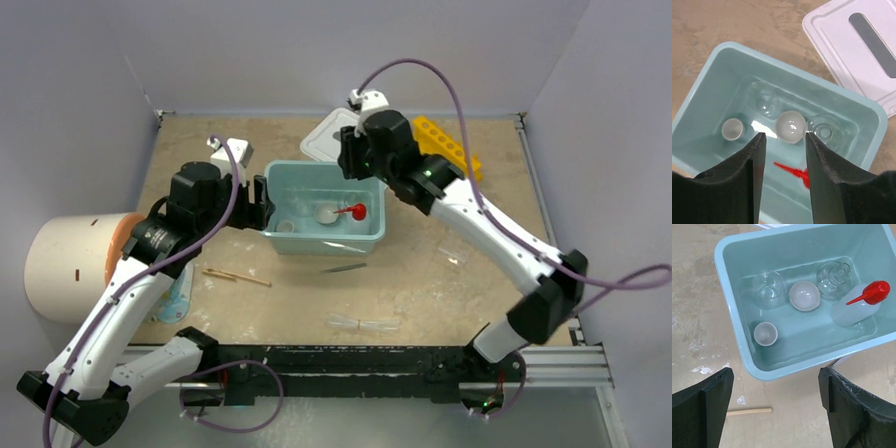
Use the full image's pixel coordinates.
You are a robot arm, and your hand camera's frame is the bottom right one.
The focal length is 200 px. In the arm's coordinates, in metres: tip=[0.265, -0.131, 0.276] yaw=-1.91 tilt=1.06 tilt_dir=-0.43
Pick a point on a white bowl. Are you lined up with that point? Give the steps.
White bowl: pixel (804, 296)
Spot straight below the gripper: (769, 376)
Error right in the image: about 0.079 m
Error up in the image: about 0.172 m
Image right, in the arm's axes = (cos(yaw), sin(yaw)) = (cos(-1.91), sin(-1.91)) = (-0.333, -0.943)
Image up, in the arm's axes = (-sin(yaw), cos(yaw)) = (0.943, -0.333)
Move = error right * image right + error up * image up = 0.079 * (-0.333, -0.943) + 0.172 * (0.943, -0.333) = (0.136, -0.132) m
New position = tip + move = (0.265, -0.131) + (0.136, -0.132) = (0.401, -0.263) m
Distance to move = sqrt(0.136^2 + (-0.132)^2) = 0.190 m
Lined up (within 0.02 m)? 0.190 >= 0.02, so no
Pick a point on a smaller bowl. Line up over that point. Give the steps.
Smaller bowl: pixel (765, 334)
Spot straight below the gripper: (769, 376)
Error right in the image: about -0.003 m
Error up in the image: about 0.083 m
Image right, in the arm's axes = (cos(yaw), sin(yaw)) = (cos(-1.91), sin(-1.91)) = (-0.333, -0.943)
Image up, in the arm's axes = (-sin(yaw), cos(yaw)) = (0.943, -0.333)
Move = error right * image right + error up * image up = -0.003 * (-0.333, -0.943) + 0.083 * (0.943, -0.333) = (0.079, -0.025) m
New position = tip + move = (0.265, -0.131) + (0.079, -0.025) = (0.344, -0.156) m
Distance to move = sqrt(0.079^2 + (-0.025)^2) = 0.083 m
Lined up before the move (within 0.02 m)? 0.083 >= 0.02, so no
